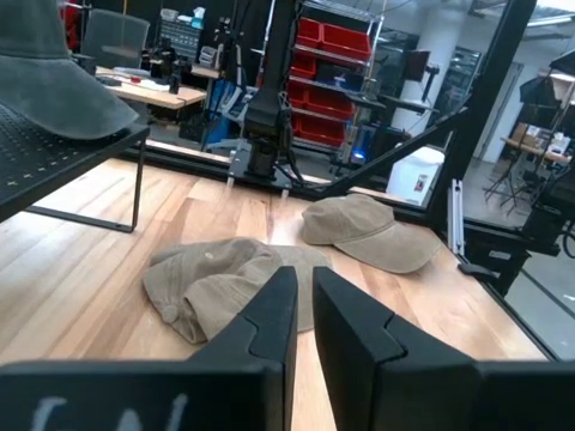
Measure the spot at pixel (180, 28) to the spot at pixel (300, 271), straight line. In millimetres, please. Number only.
4767
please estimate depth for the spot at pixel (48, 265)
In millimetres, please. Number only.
376
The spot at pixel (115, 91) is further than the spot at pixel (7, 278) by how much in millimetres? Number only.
1443
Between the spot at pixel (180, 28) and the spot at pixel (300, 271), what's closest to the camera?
spot at pixel (300, 271)
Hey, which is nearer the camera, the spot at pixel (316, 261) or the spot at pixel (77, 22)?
spot at pixel (316, 261)
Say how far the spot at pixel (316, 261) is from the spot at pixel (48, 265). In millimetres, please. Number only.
280
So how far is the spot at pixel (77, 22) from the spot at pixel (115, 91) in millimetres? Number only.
2162
